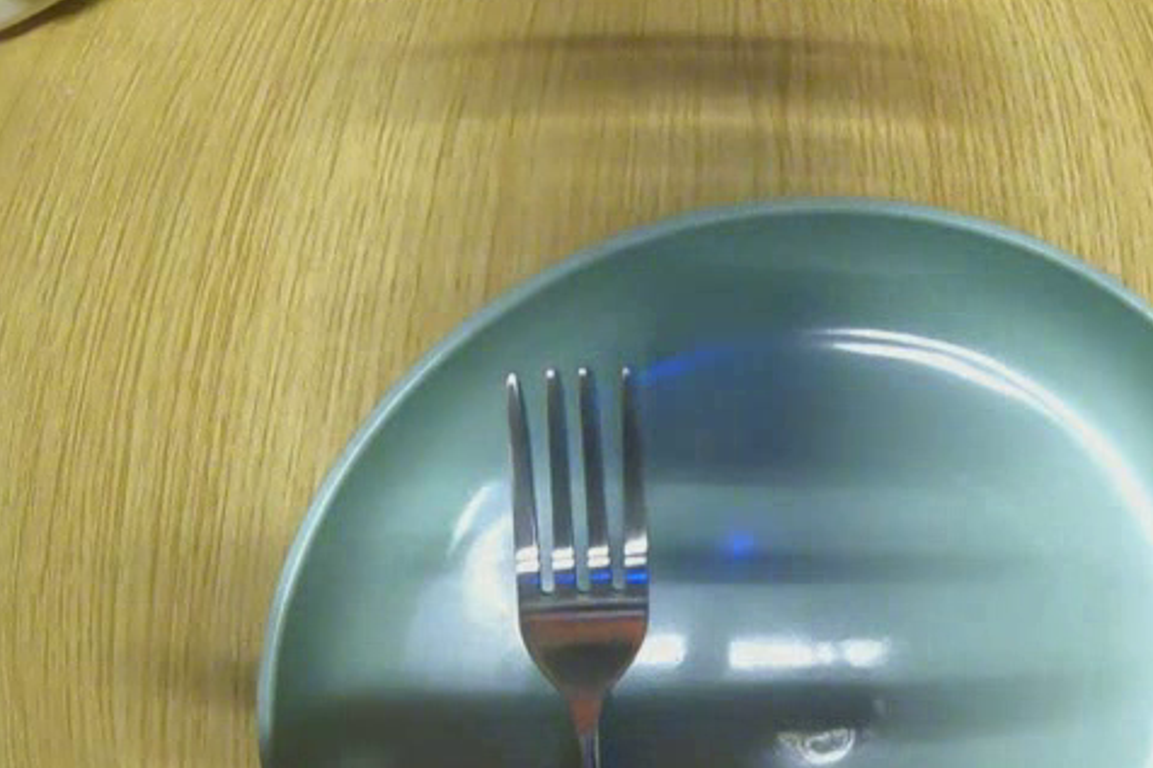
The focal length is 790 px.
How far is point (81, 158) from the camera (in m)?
0.192
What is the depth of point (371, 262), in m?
0.178
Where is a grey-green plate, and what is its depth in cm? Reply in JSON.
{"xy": [972, 674], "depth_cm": 15.0}
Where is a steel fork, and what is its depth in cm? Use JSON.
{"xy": [584, 597], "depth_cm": 14.4}
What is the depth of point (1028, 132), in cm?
16.6
